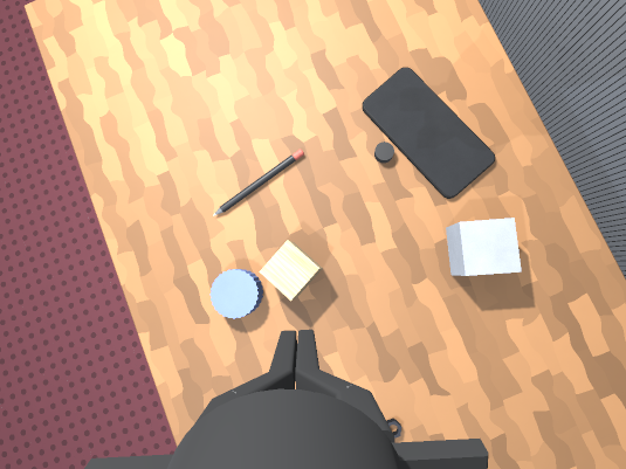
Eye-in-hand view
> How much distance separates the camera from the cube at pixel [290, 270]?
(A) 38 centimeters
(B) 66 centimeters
A
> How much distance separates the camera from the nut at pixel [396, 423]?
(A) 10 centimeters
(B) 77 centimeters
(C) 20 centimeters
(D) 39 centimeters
D
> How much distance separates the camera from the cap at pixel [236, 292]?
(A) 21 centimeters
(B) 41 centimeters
B
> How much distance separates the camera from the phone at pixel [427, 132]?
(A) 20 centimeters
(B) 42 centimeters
B
